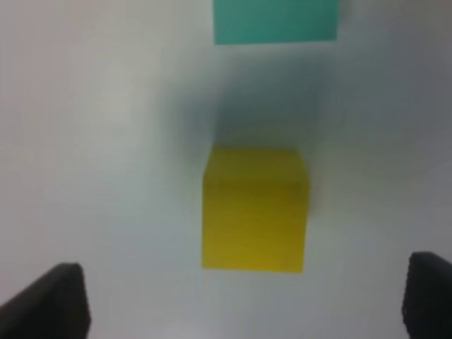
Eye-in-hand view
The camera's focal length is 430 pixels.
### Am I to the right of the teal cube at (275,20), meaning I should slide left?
nope

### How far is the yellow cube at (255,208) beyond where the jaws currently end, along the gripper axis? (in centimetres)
about 4.4 cm

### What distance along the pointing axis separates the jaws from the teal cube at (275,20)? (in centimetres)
about 4.9 cm

